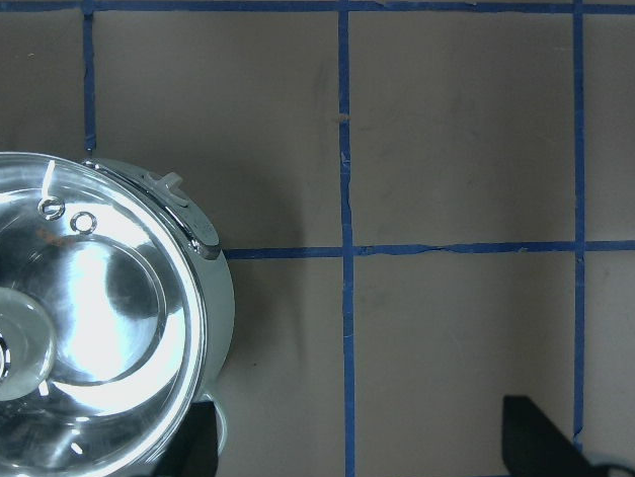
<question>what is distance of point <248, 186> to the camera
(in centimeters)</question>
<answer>Maybe 45.2 centimetres.</answer>
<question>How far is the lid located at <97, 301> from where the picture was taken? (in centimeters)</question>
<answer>The lid located at <97, 301> sits about 41.4 centimetres away.</answer>
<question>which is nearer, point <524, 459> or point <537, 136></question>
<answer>Point <524, 459> is nearer the lens.</answer>
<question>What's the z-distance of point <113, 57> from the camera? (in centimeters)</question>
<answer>Its depth is about 44.2 centimetres.</answer>
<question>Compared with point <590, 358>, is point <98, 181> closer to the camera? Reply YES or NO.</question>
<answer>YES</answer>
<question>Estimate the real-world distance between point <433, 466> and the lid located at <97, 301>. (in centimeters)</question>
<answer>Approximately 36.1 centimetres.</answer>
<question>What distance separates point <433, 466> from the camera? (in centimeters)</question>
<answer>I'd estimate 47.0 centimetres.</answer>
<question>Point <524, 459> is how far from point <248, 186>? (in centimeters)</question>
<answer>Approximately 36.3 centimetres.</answer>
